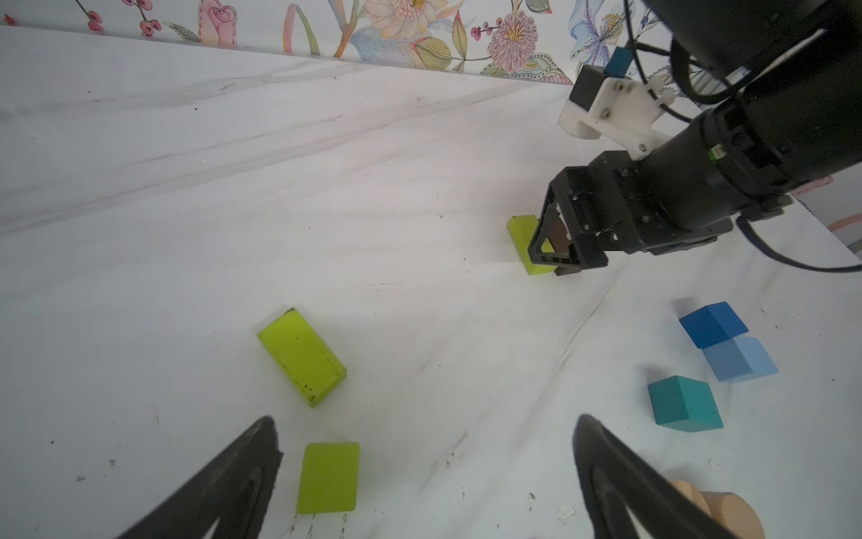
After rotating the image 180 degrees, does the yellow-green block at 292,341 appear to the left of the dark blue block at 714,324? no
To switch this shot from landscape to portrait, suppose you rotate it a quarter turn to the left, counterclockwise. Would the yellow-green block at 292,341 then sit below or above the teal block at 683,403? below
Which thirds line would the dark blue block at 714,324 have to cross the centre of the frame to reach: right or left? left
